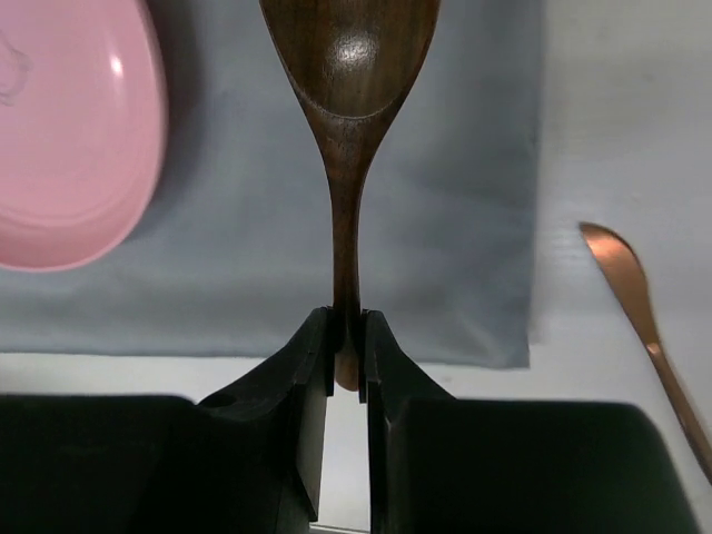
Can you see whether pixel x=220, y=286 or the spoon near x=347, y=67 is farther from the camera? That's pixel x=220, y=286.
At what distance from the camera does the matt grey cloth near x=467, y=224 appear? I'd say 19.0 centimeters.
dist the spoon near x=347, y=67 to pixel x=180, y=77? My estimate is 11.6 centimeters.
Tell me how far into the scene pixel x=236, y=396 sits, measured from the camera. The depth is 7.7 centimeters.
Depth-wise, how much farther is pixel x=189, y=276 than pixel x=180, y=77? I'd say 4.7 centimeters.
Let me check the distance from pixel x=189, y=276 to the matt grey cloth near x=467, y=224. Around 14.4 centimeters.
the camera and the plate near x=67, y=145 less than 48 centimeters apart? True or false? True.
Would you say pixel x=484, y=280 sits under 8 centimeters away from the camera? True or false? False.
